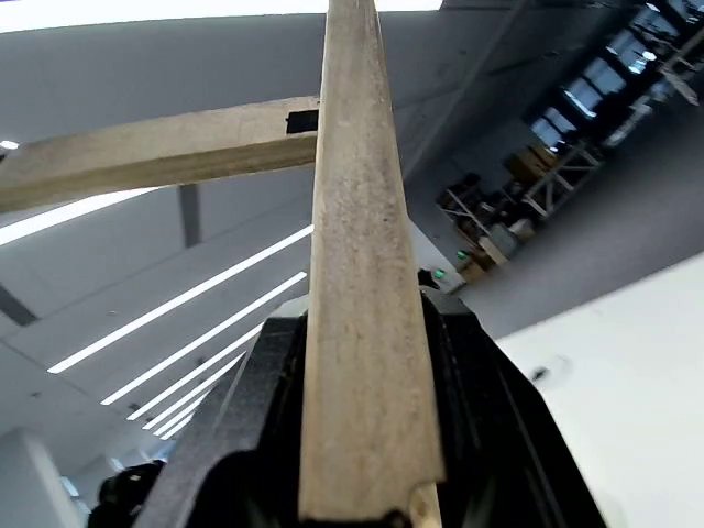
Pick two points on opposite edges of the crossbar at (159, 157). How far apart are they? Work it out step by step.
Actual size ≈ 3.2 cm
Endpoints: (153, 118), (164, 185)
Size in pixels = √((164 − 153)² + (185 − 118)²) = 68 px
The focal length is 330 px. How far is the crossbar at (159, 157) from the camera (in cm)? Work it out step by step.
Depth = focal length × actual size ÷ size in pixels = 330 × 3.2 ÷ 68 = 15.5 cm
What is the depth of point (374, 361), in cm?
6.2
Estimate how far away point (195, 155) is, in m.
0.144
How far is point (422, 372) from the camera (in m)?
0.061
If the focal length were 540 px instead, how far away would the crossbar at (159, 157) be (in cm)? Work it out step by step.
Depth = focal length × actual size ÷ size in pixels = 540 × 3.2 ÷ 68 = 25.4 cm
